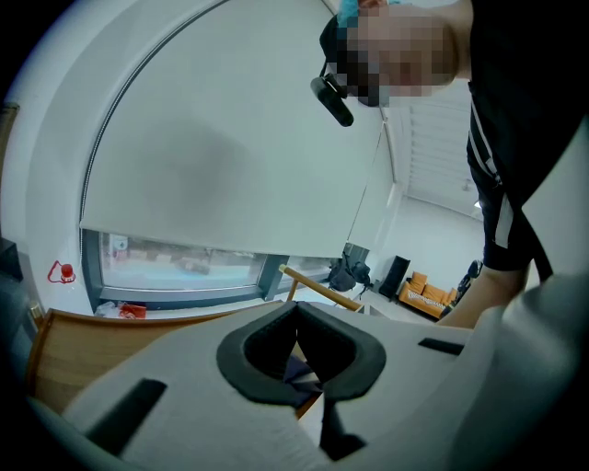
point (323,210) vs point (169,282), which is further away point (323,210)
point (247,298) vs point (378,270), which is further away point (378,270)
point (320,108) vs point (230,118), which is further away point (320,108)
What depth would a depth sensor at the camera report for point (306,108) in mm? 545 millimeters
